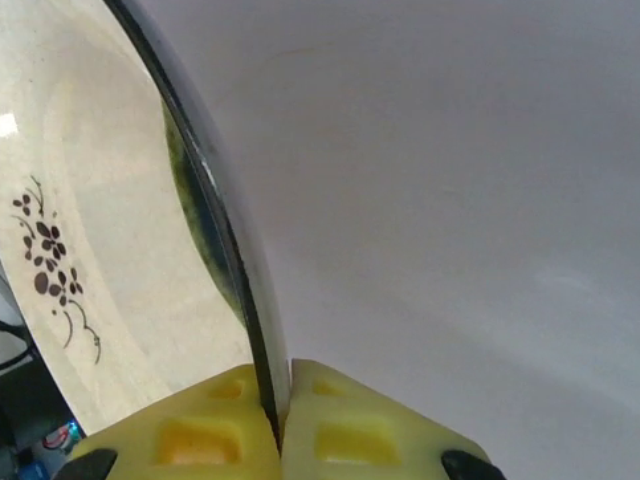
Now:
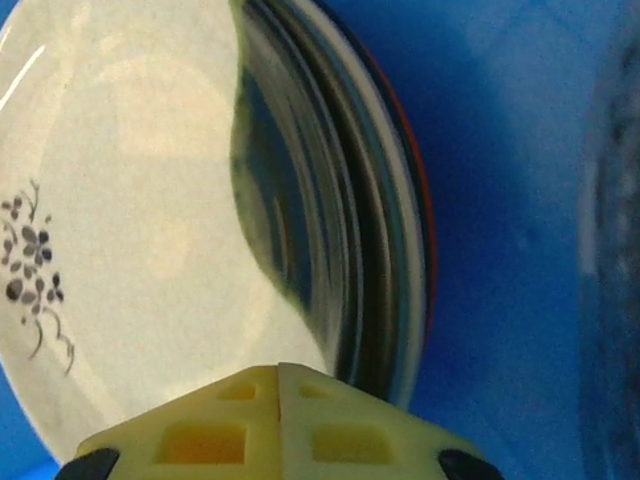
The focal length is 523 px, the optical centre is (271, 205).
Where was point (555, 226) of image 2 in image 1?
out of view
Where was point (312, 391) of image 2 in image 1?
on the gripper
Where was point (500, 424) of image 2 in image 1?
out of view
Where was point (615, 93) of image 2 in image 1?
out of view
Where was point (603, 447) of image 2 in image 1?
out of view
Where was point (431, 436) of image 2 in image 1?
on the gripper
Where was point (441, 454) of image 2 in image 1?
on the gripper
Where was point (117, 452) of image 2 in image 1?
on the gripper
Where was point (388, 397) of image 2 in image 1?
on the gripper
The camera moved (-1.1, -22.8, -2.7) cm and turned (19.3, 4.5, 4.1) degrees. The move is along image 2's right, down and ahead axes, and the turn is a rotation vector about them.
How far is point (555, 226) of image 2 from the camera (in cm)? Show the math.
Match in image 1: out of view, so can't triangulate
Estimated depth ~ 10.6 cm
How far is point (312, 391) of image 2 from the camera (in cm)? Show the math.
Match in image 1: it moves with the camera, so can't triangulate
Estimated depth ~ 8.1 cm
